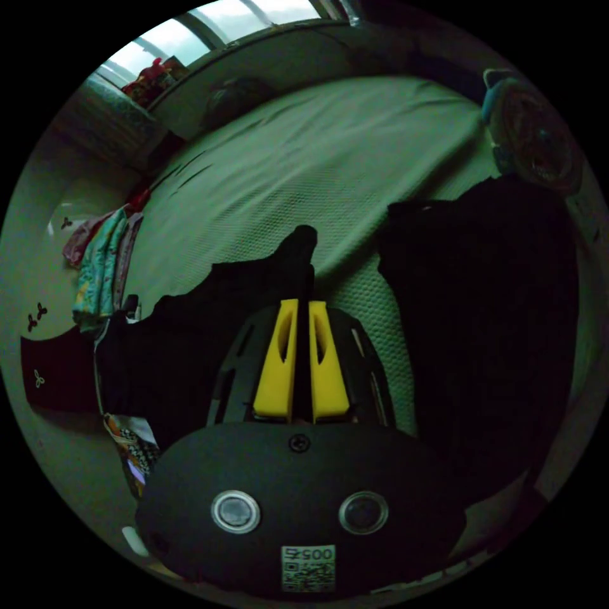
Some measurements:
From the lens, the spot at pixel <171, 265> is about 15 in away.
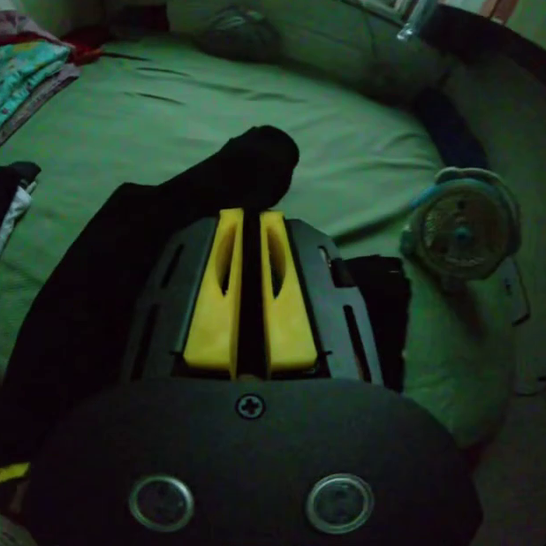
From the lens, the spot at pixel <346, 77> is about 46 in away.
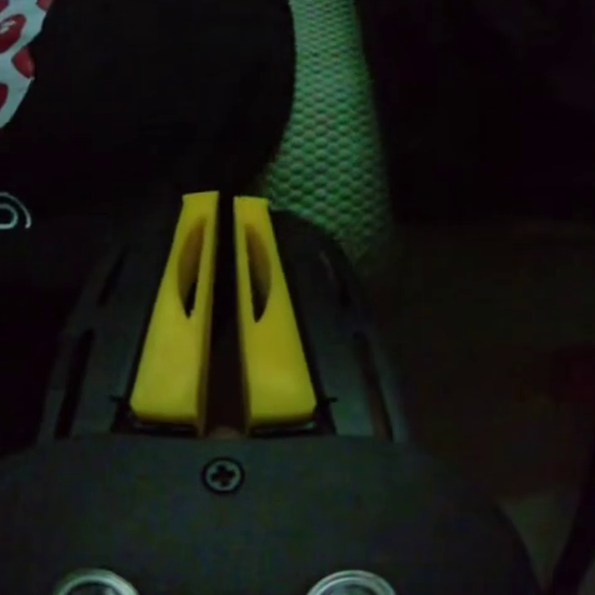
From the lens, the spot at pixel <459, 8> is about 5 in away.
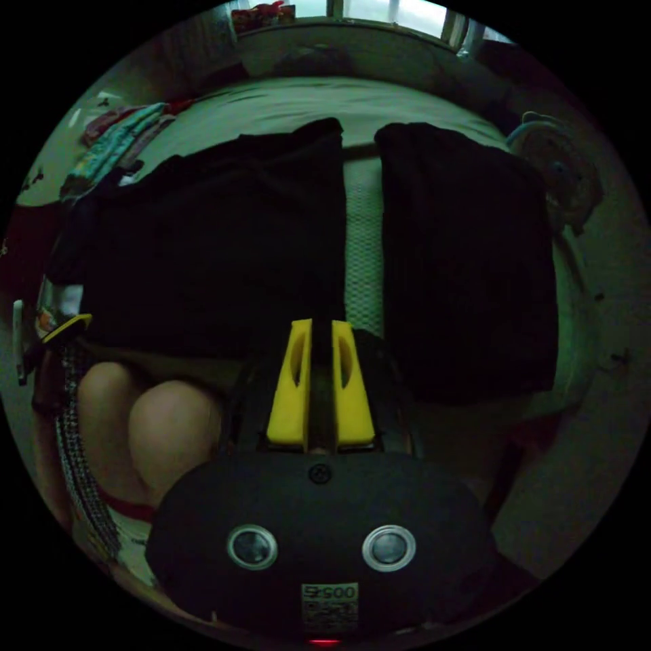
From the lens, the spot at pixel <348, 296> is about 8 in away.
